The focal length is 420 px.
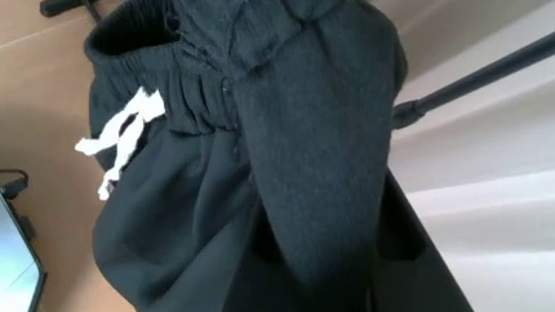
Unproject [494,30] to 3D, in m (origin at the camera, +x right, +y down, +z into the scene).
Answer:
(0.321, -0.186, 0.601)

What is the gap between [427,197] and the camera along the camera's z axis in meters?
0.92

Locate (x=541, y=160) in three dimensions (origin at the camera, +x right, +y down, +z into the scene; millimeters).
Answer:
(420, 7, 649)

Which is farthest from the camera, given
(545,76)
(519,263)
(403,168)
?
(403,168)

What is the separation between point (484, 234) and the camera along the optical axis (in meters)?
0.86

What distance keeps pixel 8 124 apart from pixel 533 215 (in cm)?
123.4

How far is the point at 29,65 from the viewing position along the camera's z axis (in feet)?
3.76

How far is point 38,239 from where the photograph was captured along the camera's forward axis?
1.07m

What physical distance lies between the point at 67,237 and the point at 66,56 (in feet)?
1.66

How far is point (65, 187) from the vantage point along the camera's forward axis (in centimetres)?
111.6

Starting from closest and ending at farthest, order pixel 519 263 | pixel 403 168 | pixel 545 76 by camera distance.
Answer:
1. pixel 545 76
2. pixel 519 263
3. pixel 403 168

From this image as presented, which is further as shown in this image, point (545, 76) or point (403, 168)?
point (403, 168)

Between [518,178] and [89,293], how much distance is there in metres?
1.02

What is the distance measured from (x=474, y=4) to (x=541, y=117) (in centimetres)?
21.3

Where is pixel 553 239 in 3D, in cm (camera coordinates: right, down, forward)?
(48.2, 14.6, 71.4)

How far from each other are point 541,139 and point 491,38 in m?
0.19

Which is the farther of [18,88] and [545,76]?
[18,88]

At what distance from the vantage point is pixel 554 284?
77.4cm

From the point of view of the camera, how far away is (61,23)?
120.6 centimetres

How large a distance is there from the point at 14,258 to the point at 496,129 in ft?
3.09

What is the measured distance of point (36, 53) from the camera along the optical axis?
116.1cm

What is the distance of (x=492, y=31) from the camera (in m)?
0.60
